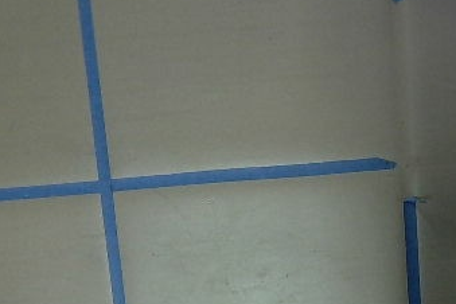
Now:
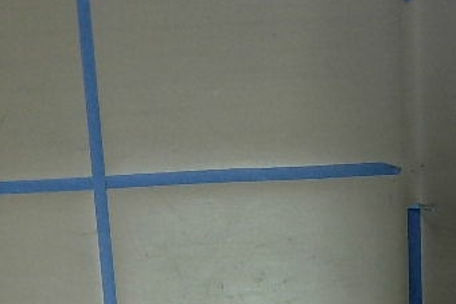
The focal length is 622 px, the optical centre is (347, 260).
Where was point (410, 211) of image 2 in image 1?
[406, 204]
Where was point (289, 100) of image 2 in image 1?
[286, 100]
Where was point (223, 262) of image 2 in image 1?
[227, 259]
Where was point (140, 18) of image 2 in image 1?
[140, 26]
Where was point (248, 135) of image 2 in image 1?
[247, 135]
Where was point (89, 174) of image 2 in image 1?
[95, 178]
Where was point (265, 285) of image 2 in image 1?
[268, 280]
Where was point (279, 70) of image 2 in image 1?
[275, 72]
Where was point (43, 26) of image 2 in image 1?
[47, 37]
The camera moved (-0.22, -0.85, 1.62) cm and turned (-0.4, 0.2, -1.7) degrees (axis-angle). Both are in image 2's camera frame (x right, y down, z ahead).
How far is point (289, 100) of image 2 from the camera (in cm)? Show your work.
In image 1: (286, 100)
Lens distortion: small
Corrected for the turn = (286, 100) rotated by (0.4, -0.2, 1.7) degrees = (289, 94)
Disparity in y = 94 - 100 = -6 px, too small to triangulate
Depth by eye: about 46.5 cm
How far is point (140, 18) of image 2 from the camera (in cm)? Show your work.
In image 1: (140, 26)
Lens distortion: small
Corrected for the turn = (140, 26) rotated by (0.4, -0.2, 1.7) degrees = (144, 15)
Disparity in x = 144 - 140 = 4 px, too small to triangulate
Depth by eye: about 46.1 cm
